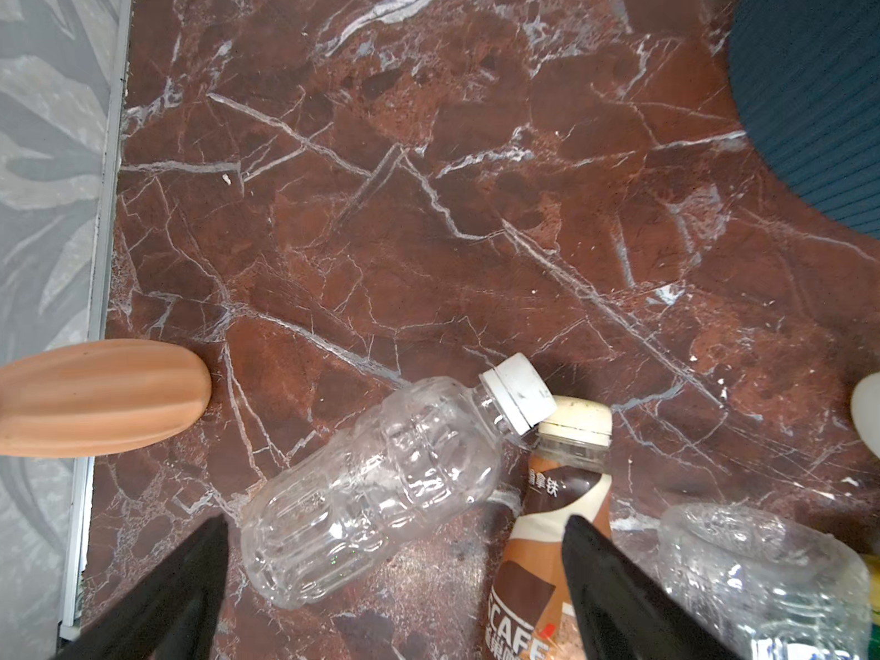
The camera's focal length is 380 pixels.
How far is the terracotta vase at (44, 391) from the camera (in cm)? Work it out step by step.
Real span ≈ 4.5 cm
Opposite edges: (40, 354), (53, 457)
Span in pixels = √((53 − 40)² + (457 − 354)²) = 104 px
Distance from the camera = focal length × real span ÷ span in pixels = 380 × 4.5 ÷ 104 = 16.4 cm
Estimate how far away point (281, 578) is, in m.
0.17
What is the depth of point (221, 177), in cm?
26.4
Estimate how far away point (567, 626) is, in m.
0.15
